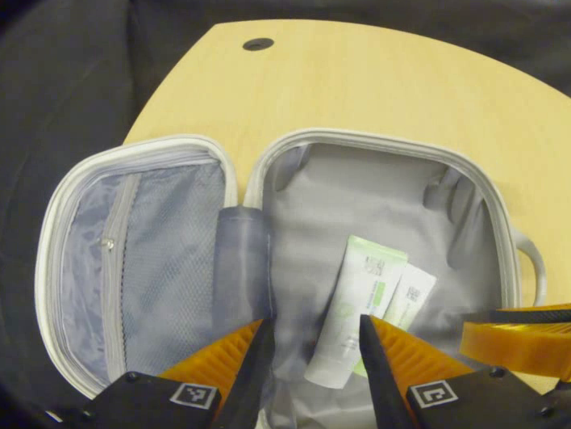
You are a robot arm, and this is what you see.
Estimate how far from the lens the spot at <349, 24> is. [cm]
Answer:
Approx. 45.9 cm
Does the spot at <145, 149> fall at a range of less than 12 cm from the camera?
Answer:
No
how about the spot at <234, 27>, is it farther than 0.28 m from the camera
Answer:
Yes
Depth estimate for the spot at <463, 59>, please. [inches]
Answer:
Approx. 15.7 in
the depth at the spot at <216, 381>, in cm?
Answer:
Approx. 8.0 cm
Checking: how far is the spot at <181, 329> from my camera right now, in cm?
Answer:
Approx. 18.9 cm
